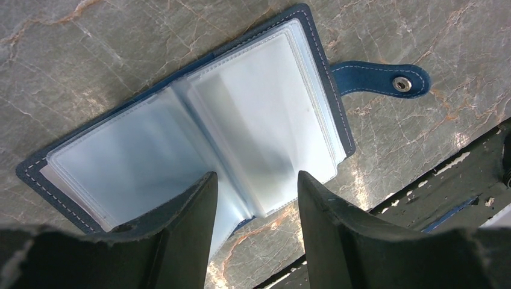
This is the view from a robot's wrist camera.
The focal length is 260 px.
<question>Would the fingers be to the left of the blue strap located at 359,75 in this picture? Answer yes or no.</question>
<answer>Yes.</answer>
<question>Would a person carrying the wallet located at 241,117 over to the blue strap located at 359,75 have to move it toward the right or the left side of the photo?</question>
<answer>right</answer>
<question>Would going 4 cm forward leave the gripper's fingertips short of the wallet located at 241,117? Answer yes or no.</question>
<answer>No.</answer>
